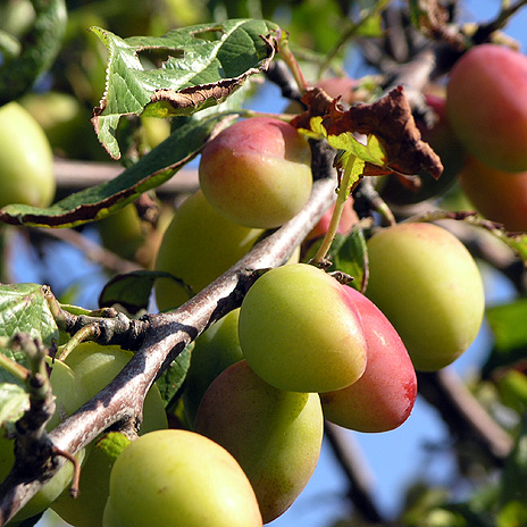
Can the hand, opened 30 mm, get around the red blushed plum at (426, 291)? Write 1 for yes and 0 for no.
0
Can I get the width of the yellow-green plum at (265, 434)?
37 mm.
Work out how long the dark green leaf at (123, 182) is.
73 mm.
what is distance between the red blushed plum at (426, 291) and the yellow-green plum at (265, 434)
72 mm.
